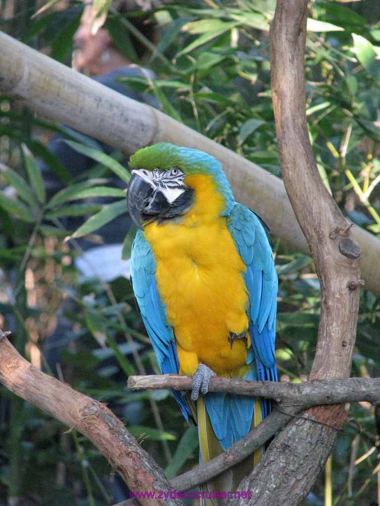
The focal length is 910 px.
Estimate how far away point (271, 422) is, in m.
1.127
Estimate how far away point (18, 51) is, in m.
1.222
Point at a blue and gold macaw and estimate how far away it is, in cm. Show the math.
Location: (203, 289)
Endpoints: (172, 145), (238, 482)
Span in the image = √((238 − 172)² + (482 − 145)²) = 343 px
Actual span ≈ 47.0 cm
Distance = focal length × actual span / span in the image = 910 × 47.0 / 343 = 124.7 cm
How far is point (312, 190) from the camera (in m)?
1.175
